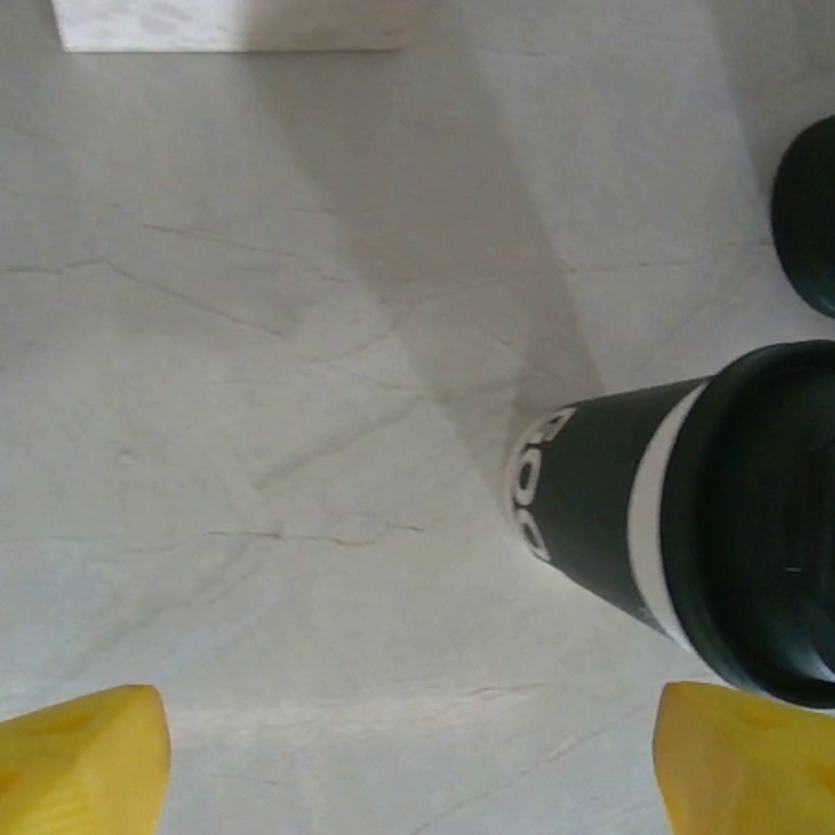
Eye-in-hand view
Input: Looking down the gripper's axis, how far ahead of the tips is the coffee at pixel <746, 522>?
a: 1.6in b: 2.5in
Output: b
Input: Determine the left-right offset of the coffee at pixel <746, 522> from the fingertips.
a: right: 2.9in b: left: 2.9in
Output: a
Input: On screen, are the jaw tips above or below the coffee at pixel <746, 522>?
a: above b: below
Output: b
